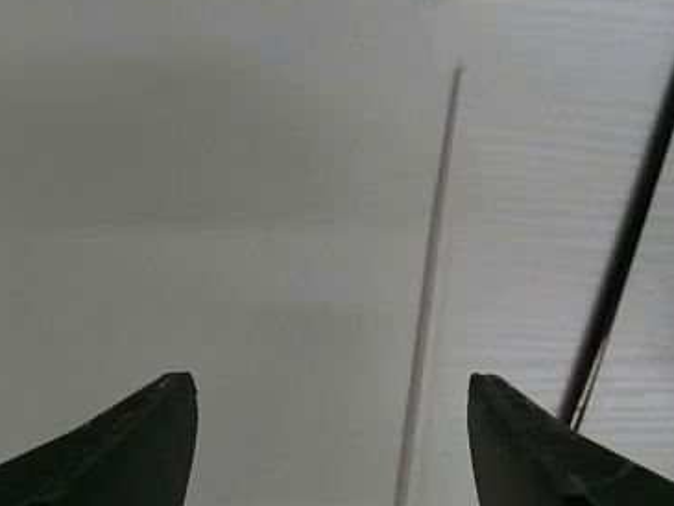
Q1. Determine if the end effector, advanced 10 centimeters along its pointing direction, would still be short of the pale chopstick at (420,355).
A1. Nope.

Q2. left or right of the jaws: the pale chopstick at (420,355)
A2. right

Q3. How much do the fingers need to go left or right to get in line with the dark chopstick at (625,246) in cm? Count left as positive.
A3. -8.1

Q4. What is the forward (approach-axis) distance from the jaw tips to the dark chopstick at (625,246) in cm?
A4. 5.8

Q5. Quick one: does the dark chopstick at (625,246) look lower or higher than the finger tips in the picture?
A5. Higher.

